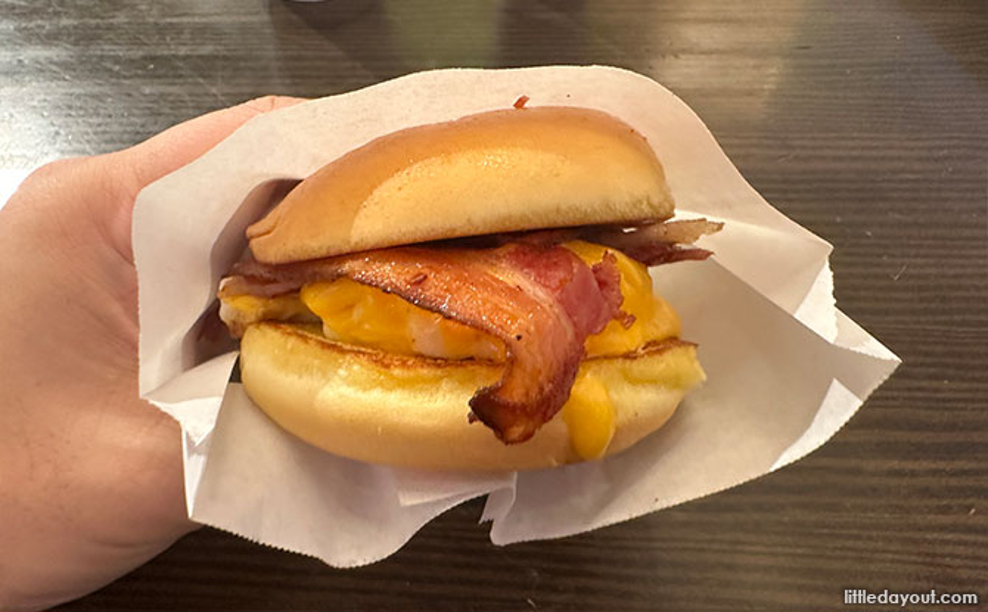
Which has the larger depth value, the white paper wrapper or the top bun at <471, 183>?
white paper wrapper
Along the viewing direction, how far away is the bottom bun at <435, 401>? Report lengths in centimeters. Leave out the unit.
17.9
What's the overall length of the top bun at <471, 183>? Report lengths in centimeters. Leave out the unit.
8.7
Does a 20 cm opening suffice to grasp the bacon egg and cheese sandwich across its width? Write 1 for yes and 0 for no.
1
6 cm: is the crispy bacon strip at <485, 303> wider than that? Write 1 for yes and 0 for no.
0
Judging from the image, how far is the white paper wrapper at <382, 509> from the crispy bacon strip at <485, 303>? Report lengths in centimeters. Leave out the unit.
6.7
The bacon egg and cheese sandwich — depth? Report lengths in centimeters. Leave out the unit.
17.5
